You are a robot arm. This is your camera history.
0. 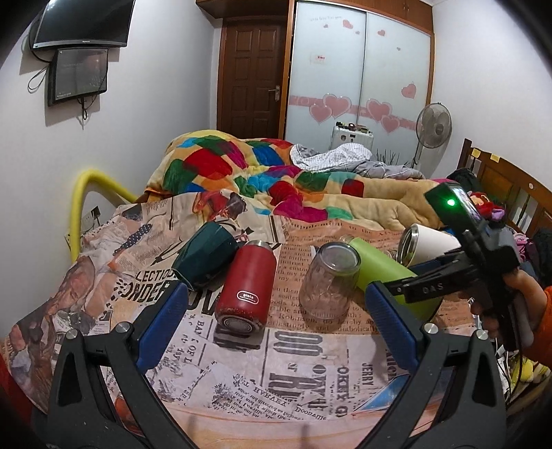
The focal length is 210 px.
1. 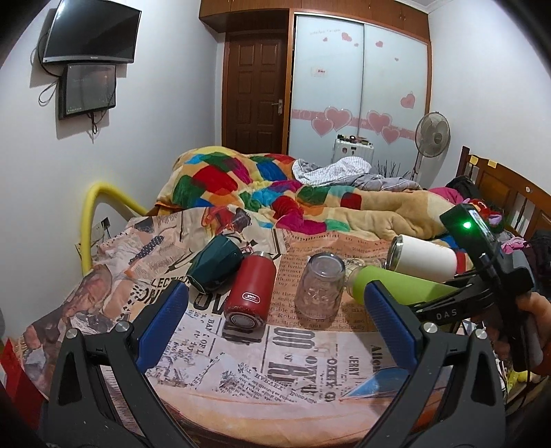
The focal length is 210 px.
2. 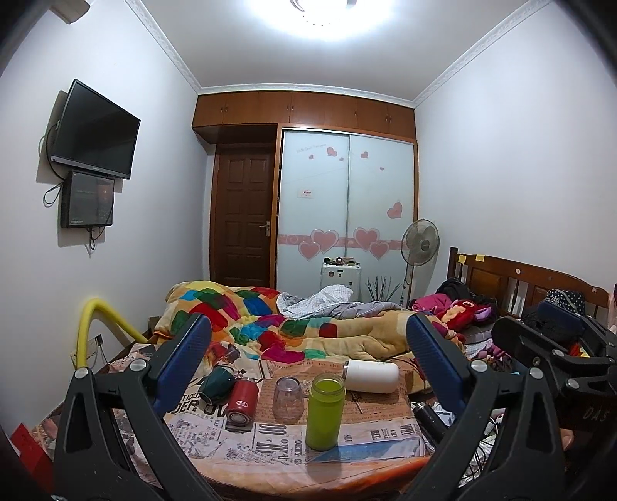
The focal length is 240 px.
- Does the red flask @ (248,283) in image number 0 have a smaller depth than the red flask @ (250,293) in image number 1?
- Yes
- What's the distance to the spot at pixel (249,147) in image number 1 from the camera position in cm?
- Around 275.9 cm
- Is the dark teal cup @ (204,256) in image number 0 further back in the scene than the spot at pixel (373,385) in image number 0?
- Yes
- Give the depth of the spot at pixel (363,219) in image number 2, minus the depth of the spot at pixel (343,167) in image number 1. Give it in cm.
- 139.7 cm
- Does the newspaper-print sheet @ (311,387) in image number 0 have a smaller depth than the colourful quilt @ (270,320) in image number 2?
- Yes
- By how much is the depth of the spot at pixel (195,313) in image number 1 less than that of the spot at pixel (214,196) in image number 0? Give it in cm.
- 25.6 cm
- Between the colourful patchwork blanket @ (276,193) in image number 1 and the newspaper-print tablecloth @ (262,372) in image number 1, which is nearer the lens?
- The newspaper-print tablecloth
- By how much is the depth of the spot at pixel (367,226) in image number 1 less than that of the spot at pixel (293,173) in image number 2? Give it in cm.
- 168.4 cm
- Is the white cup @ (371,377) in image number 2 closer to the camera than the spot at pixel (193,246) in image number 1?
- Yes
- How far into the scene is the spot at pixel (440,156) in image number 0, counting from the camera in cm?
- Around 150.2 cm
